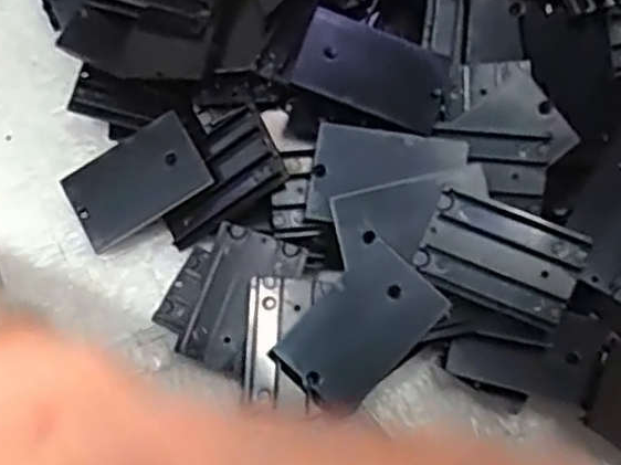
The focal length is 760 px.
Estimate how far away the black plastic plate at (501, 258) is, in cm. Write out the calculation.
Endpoints: (426, 227), (575, 289)
Actual span: about 5.7 cm
Span in the image = sqrt((575 - 426)^2 + (289 - 227)^2) = 161 px
Depth = focal length * actual span / span in the image = 760 * 5.7 / 161 = 26.9 cm
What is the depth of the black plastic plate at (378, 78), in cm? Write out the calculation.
Endpoints: (300, 45), (441, 100)
Actual span: about 5.7 cm
Span in the image = sqrt((441 - 300)^2 + (100 - 45)^2) = 151 px
Depth = focal length * actual span / span in the image = 760 * 5.7 / 151 = 28.7 cm
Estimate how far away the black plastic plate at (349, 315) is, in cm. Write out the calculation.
Endpoints: (417, 271), (303, 391)
Actual span: about 5.9 cm
Span in the image = sqrt((417 - 303)^2 + (391 - 271)^2) = 166 px
Depth = focal length * actual span / span in the image = 760 * 5.9 / 166 = 27.0 cm
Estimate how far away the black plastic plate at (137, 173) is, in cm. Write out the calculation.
Endpoints: (79, 222), (197, 147)
Actual span: about 5.6 cm
Span in the image = sqrt((197 - 79)^2 + (222 - 147)^2) = 140 px
Depth = focal length * actual span / span in the image = 760 * 5.6 / 140 = 30.4 cm
